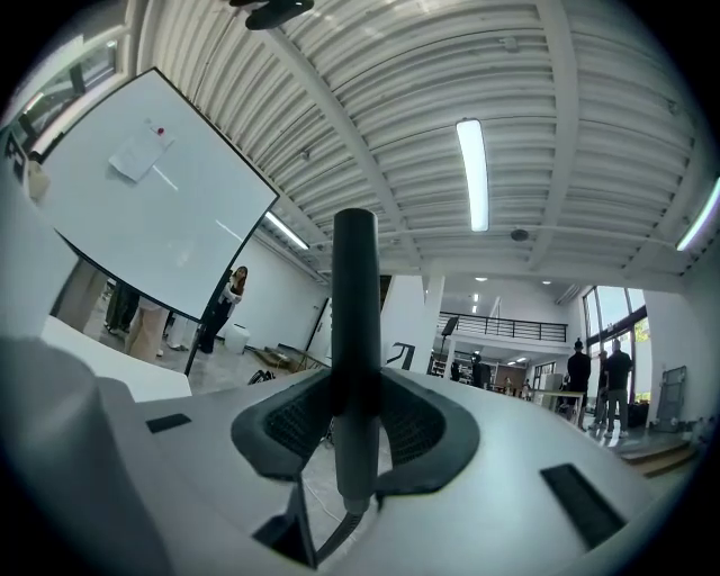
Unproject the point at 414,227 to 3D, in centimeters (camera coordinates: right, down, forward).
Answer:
(87.1, -89.8, 245.9)

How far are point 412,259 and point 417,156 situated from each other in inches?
68.40

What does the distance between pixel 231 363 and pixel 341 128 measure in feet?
11.855

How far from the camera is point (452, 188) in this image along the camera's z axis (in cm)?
163.9

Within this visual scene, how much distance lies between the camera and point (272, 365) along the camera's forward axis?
326.4 cm

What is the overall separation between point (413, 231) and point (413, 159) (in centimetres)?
92.7

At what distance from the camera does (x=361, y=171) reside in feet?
6.139

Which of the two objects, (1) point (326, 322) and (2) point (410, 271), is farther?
(1) point (326, 322)

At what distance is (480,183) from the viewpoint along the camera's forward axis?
1.168m

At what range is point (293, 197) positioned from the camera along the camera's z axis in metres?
2.667

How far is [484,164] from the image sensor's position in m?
1.011

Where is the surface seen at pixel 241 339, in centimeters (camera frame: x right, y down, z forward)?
(-246.2, 112.2, 309.0)

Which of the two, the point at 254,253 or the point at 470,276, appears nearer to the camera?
the point at 470,276

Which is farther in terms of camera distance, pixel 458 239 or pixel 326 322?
pixel 326 322

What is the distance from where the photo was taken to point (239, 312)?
3.511m

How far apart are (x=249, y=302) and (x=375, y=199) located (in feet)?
11.812

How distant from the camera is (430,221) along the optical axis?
221.4cm
